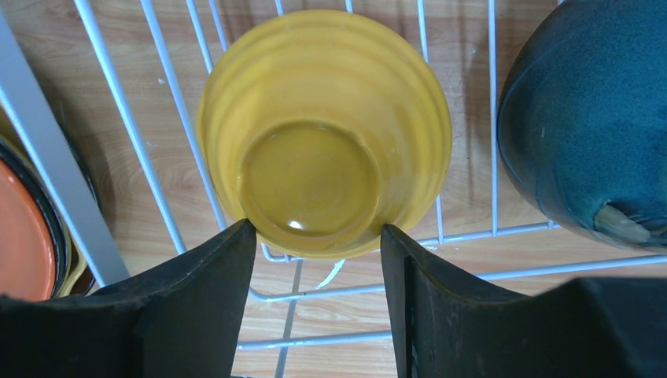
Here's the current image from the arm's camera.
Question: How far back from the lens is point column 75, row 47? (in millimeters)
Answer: 189 millimeters.

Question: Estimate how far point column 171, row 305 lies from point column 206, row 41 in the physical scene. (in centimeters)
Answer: 15.6 centimeters.

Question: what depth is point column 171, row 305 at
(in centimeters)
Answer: 7.1 centimeters.

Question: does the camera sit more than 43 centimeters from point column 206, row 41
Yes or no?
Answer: No.

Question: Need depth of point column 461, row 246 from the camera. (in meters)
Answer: 0.219 meters.

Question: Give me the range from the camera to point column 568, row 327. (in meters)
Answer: 0.036 meters.

